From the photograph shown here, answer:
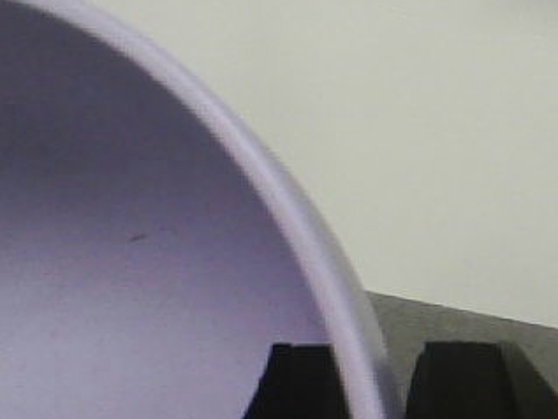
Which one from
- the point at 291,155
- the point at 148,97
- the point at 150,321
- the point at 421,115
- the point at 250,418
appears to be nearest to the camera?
the point at 250,418

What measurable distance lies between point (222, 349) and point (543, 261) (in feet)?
1.798

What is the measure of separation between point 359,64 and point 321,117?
0.174 feet

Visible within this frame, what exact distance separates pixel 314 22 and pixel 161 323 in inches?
20.28

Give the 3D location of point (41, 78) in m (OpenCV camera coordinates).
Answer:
(-0.035, -0.020, 0.137)

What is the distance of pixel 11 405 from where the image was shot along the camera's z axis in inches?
6.73

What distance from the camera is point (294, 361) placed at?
10.9 centimetres

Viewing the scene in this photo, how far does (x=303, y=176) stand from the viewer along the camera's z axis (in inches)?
27.49

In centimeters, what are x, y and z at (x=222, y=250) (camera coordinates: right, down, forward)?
(-0.9, 0.7, 14.7)

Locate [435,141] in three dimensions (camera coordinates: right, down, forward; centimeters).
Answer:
(11.8, -5.1, 65.1)

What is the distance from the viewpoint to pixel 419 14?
62.1 centimetres

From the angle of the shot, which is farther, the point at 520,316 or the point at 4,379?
the point at 520,316

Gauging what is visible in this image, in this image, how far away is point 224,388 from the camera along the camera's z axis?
155mm

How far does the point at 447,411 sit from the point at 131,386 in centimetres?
8.0

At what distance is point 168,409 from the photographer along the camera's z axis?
0.526ft

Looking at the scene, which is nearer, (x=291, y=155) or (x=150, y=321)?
(x=150, y=321)

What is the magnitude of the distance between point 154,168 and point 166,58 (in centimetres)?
4.0

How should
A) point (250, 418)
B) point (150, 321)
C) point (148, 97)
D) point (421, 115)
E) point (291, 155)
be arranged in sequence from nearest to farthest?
point (250, 418) → point (148, 97) → point (150, 321) → point (421, 115) → point (291, 155)

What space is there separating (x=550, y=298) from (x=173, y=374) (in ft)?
1.833

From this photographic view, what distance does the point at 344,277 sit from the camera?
0.091 m

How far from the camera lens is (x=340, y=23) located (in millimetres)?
642

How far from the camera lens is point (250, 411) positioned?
0.098 m

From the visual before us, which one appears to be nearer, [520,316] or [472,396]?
[472,396]
